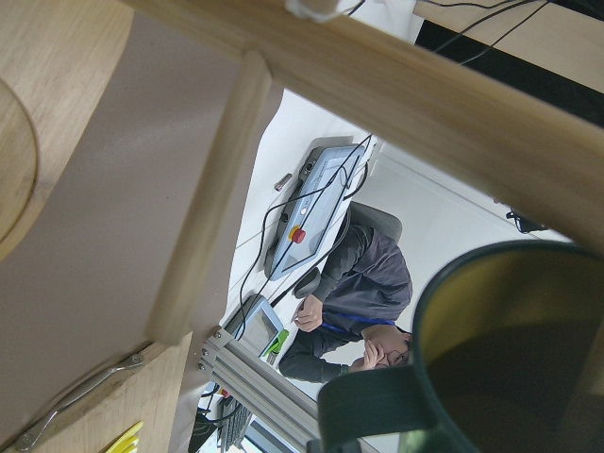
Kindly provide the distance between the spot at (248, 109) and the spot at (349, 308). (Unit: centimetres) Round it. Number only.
147

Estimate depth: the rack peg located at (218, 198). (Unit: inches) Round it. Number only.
4

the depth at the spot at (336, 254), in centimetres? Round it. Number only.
138

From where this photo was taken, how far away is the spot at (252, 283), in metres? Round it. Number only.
0.90

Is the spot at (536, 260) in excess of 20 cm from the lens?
No

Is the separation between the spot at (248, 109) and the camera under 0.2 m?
Yes

